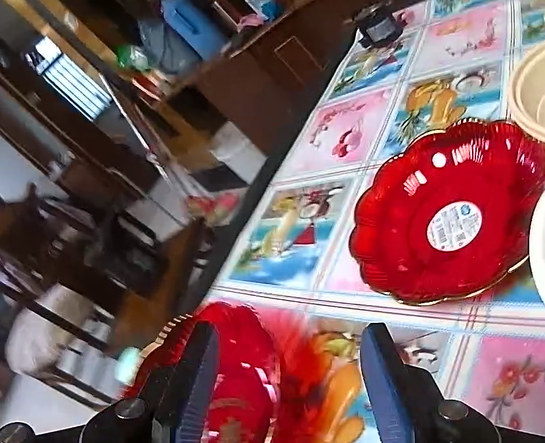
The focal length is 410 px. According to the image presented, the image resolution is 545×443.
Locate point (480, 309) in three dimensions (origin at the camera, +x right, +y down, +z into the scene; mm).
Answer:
(127, 53, 219)

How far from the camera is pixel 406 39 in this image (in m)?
0.526

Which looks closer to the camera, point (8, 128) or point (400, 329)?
point (400, 329)

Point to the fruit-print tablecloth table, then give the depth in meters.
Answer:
[523, 398], 0.167 meters

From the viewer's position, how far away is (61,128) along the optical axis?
339.5 cm

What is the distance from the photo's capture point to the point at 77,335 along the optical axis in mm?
1170

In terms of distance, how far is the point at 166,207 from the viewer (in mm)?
3094

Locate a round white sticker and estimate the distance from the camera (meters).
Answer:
(450,218), 0.280 meters

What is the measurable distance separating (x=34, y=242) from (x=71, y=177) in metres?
3.272

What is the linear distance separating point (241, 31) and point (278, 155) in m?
1.207

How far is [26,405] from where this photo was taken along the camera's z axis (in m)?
2.768

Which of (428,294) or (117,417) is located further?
(428,294)

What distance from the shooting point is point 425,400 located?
76 millimetres

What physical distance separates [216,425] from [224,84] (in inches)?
63.01

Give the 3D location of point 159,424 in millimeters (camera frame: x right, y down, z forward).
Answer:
(-23, 41, 72)

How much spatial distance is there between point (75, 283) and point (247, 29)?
116.6 centimetres

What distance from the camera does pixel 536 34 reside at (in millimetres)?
333

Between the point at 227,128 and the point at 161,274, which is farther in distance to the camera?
the point at 227,128

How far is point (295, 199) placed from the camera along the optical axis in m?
0.446
